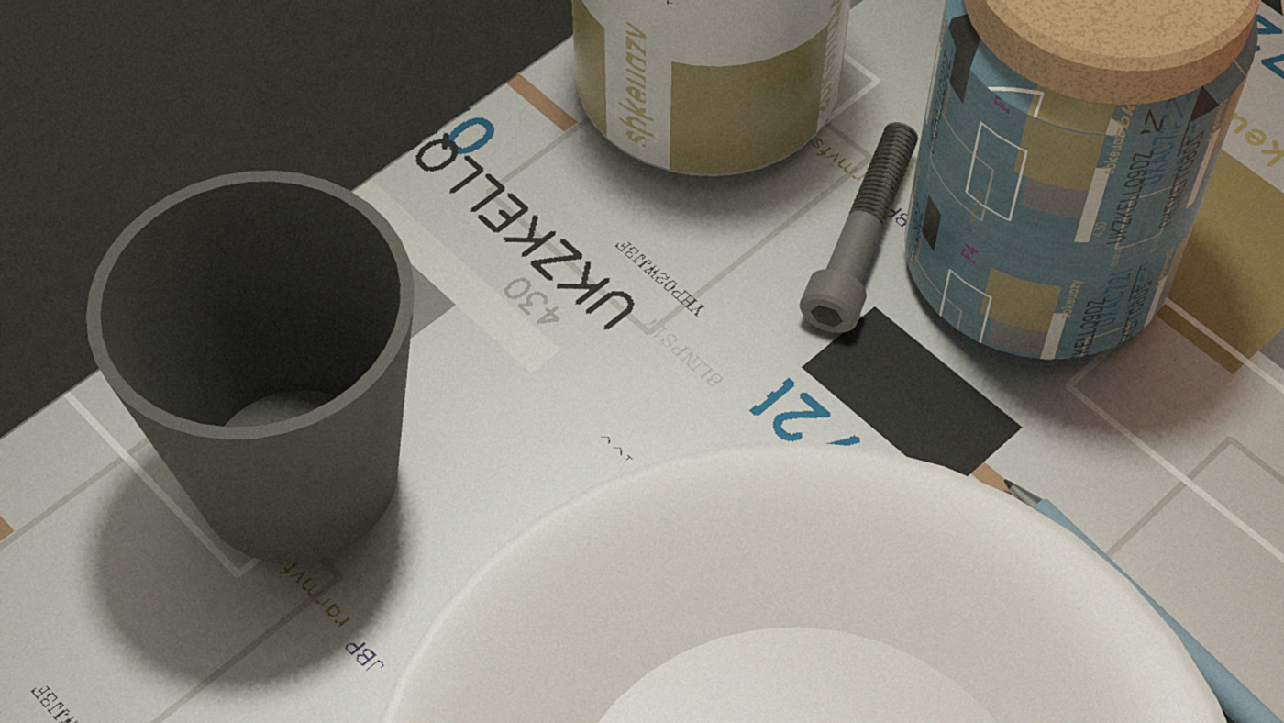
Operator: depth from camera for the cup at (263,348)
Report lengths in mm.
Robot: Roughly 525 mm.
Operator: How far is the bolt at (859,236) from me, looking through this camera, in mm?
Robot: Roughly 555 mm.
Operator: Is the camera more than 1000 mm away from the spot at pixel (436,582)?
Robot: Nope.
Operator: How far are the bolt at (859,236) and the cup at (263,348) from each other, in mm?
Robot: Roughly 155 mm.
Operator: I'm checking: the spot at pixel (727,262) further than 300 mm from the camera?
Robot: Yep.
Operator: Roughly how far is the spot at pixel (369,313) from the spot at pixel (933,197) in the actual scene, in mm?
Robot: Roughly 140 mm.
Operator: Guess how far the spot at pixel (933,197) is from the lens. Report lengths in mm.
Robot: Roughly 523 mm.
